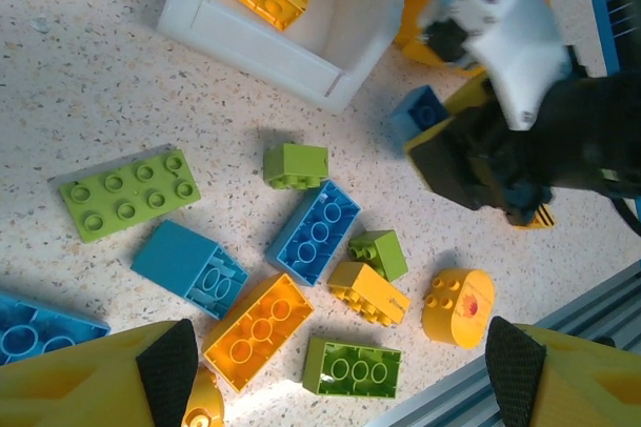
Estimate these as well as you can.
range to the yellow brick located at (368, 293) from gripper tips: 18 cm
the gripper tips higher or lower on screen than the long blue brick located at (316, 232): lower
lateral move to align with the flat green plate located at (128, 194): left by 11 cm
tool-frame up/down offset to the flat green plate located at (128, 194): down by 3 cm
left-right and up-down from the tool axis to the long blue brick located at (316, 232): left by 2 cm and down by 7 cm
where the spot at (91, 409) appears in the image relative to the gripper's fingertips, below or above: below
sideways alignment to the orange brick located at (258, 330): left by 5 cm
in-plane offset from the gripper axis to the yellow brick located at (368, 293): right by 2 cm and down by 11 cm
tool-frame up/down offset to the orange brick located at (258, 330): down by 11 cm
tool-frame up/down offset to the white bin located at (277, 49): up by 4 cm
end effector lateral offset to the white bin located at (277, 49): left by 4 cm
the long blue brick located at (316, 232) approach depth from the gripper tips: 16 cm
